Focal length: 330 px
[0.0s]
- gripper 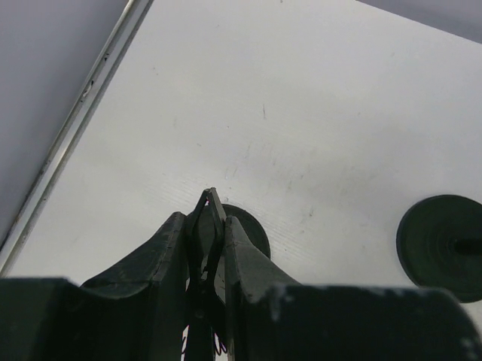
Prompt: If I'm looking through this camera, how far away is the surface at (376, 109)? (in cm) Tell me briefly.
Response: 40.5 cm or so.

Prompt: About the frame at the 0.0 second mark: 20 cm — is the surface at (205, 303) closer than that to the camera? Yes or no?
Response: yes

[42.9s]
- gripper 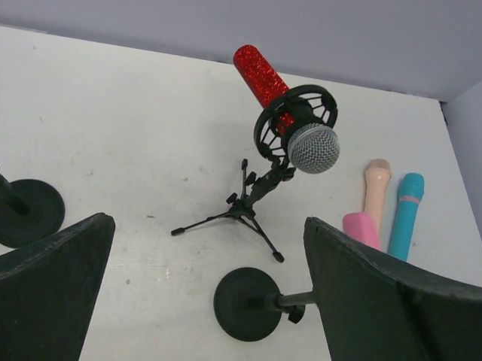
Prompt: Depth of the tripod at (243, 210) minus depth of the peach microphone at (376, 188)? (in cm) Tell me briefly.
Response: Looks like -14.1 cm.

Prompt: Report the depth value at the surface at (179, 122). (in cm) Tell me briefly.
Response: 62.5 cm, roughly.

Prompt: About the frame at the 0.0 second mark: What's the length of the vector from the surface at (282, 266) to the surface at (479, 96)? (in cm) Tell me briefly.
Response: It comes to 31.6 cm.

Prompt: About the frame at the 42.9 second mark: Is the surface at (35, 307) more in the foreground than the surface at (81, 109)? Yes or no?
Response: yes

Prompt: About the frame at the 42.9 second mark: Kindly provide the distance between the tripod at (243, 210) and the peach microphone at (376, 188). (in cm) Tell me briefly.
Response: Straight line: 30.2 cm.

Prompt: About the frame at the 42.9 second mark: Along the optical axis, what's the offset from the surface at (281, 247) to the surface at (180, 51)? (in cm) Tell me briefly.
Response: Around 9.8 cm deeper.

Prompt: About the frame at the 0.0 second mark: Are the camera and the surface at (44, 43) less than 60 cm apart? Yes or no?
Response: yes

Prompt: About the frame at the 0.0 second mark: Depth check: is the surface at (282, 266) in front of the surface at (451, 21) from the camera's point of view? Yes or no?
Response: yes

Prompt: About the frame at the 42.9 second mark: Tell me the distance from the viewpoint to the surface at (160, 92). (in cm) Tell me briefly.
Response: Its depth is about 63.7 cm.

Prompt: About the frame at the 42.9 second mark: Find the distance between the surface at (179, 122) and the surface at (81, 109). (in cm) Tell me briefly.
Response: They're about 17.8 cm apart.

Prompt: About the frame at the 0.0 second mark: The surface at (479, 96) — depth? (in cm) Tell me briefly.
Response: Close to 41.1 cm.

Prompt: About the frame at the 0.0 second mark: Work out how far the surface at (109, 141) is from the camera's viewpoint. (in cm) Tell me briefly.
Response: 38.7 cm.

